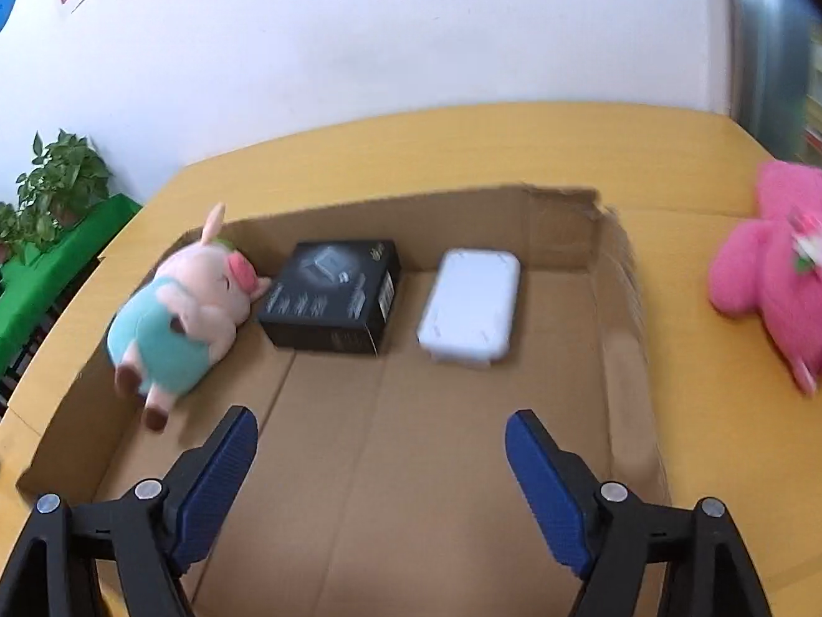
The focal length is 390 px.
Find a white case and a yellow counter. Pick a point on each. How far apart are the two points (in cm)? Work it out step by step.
White case: pixel (472, 308), depth: about 28.8 cm
Yellow counter: pixel (503, 143), depth: about 52.6 cm
Gap in the image plane: about 27.5 cm
Depth gap = 52.6 - 28.8 = 23.8 cm
Total distance = sqrt(gap in the image plane^2 + depth gap^2) = sqrt(27.5^2 + 23.8^2) = 36.4 cm
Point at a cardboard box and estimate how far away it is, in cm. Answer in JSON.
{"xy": [621, 311], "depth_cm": 20.9}
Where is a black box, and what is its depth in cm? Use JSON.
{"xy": [334, 296], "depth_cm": 30.6}
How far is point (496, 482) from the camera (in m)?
0.216
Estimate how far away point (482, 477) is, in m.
0.220
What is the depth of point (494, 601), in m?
0.163
